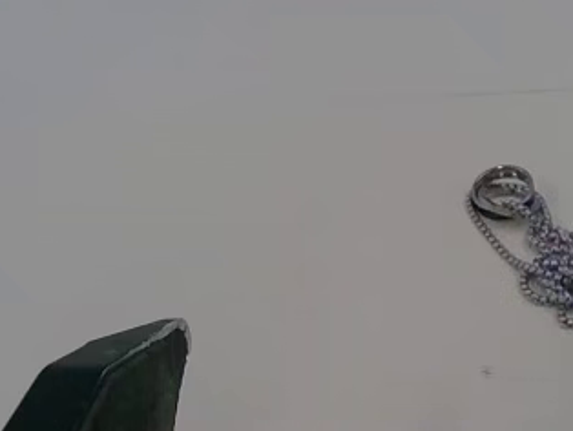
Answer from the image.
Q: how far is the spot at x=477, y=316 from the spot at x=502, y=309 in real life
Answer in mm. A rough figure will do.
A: About 8 millimeters
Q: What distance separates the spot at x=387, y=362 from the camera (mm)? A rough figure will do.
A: About 209 millimeters
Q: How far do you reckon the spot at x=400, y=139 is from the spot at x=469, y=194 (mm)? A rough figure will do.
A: About 55 millimeters
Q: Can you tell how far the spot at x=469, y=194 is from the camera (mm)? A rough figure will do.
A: About 257 millimeters
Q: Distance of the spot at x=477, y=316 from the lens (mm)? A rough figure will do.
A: About 216 millimeters
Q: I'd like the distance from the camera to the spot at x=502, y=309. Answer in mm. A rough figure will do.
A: About 216 millimeters
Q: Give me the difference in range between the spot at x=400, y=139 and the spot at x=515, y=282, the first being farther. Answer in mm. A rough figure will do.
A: About 78 millimeters
